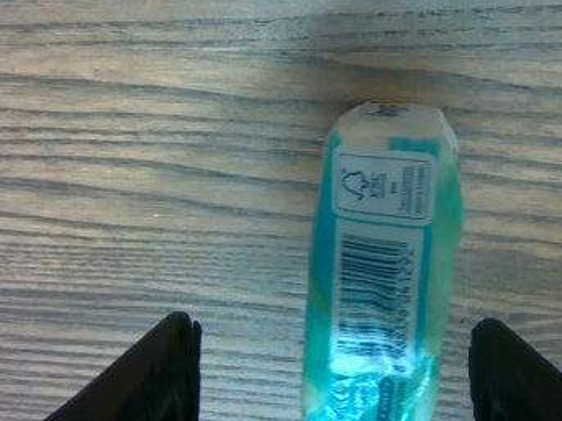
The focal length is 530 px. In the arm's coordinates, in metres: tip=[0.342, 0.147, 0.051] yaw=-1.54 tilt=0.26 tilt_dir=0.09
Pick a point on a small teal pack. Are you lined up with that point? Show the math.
Small teal pack: at (389, 226)
Going straight down, the gripper lands at: (348, 337)
Offset right in the picture ≈ 0.007 m
Offset up in the picture ≈ 0.022 m
Picture right, in the arm's axes = (cos(yaw), sin(yaw)) = (cos(-1.54), sin(-1.54)) = (0.031, -1.000)
Picture up, in the arm's axes = (-sin(yaw), cos(yaw)) = (1.000, 0.031)
Move = offset right × picture right + offset up × picture up = 0.007 × (0.031, -1.000) + 0.022 × (1.000, 0.031) = (0.022, -0.006) m
Goal = tip + move = (0.342, 0.147) + (0.022, -0.006) = (0.364, 0.141) m
Distance to move = √(0.022² + (-0.006)²) = 0.023 m
Lined up (within 0.02 m)? 0.023 ≥ 0.02, so no
